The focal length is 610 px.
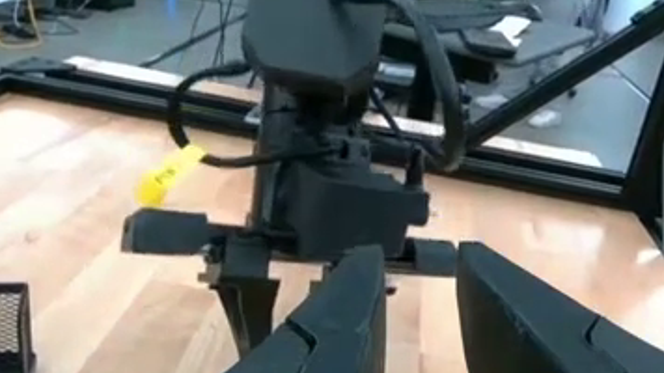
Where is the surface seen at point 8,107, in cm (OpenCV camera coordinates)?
(-35.4, -8.7, 67.0)

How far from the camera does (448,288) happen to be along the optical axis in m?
0.469

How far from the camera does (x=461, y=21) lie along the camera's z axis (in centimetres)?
114.3

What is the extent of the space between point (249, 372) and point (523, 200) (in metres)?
0.617

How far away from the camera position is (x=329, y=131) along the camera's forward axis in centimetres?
31.1

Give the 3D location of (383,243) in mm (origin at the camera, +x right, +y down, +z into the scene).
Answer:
(25, 27, 291)

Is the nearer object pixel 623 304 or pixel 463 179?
pixel 623 304

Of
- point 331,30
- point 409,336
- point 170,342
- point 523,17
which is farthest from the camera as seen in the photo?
point 523,17

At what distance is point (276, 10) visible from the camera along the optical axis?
258mm

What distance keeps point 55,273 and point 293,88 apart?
0.831 ft

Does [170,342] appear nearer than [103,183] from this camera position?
Yes

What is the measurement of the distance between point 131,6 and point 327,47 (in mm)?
5163

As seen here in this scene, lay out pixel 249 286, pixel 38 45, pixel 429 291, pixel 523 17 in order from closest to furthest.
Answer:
pixel 249 286 → pixel 429 291 → pixel 523 17 → pixel 38 45

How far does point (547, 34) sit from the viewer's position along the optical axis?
125.2 centimetres

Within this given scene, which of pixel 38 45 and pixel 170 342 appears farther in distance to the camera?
pixel 38 45

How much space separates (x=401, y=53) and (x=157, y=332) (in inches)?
32.52

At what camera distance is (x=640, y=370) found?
0.201 feet

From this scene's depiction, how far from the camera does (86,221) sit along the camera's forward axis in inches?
19.10

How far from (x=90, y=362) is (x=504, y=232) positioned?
0.375 m

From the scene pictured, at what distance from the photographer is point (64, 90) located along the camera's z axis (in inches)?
27.73

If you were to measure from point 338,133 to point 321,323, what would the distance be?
24.2 cm

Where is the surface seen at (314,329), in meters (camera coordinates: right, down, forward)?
(-0.002, 0.017, 0.073)

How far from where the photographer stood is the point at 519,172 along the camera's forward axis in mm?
669
